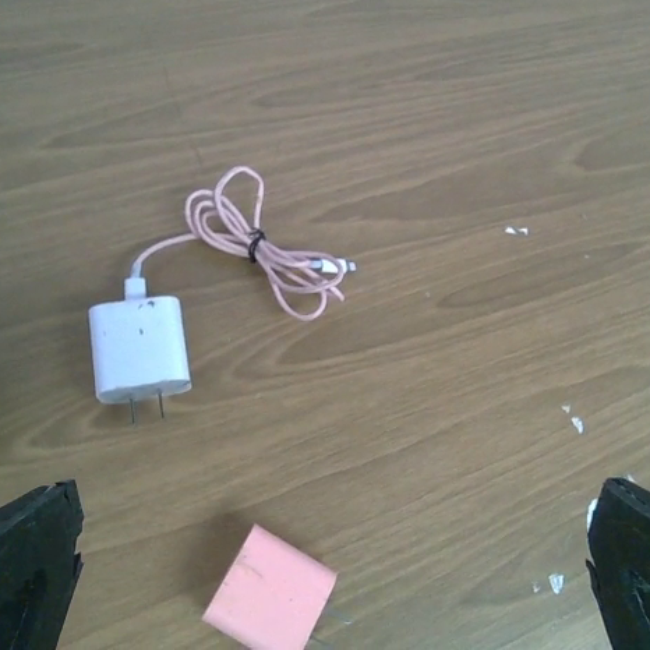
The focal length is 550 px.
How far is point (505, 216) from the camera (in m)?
0.347
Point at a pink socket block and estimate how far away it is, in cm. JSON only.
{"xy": [272, 594], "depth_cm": 22.1}
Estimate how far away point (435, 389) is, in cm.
29.6
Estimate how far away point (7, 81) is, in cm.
31.9
